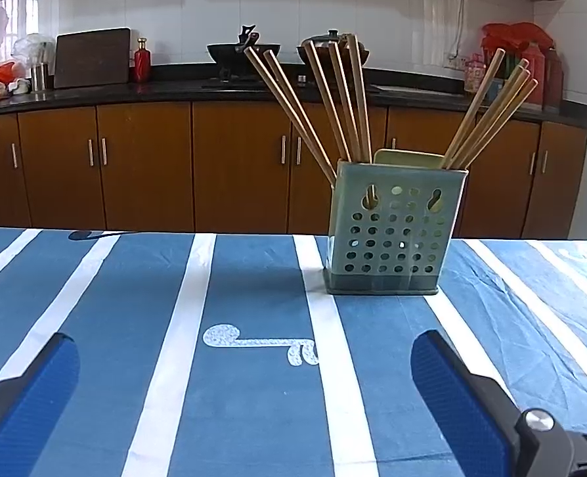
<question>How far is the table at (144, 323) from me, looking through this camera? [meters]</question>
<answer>0.339 meters</answer>
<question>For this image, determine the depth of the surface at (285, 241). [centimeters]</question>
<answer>52.3 centimeters</answer>
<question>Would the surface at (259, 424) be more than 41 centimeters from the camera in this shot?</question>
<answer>no</answer>
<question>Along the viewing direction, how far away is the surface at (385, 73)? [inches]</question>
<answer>75.4 inches</answer>
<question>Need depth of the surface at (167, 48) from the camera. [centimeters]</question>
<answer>175.6 centimeters</answer>
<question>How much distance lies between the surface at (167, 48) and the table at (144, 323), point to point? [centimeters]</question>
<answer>180.5 centimeters</answer>
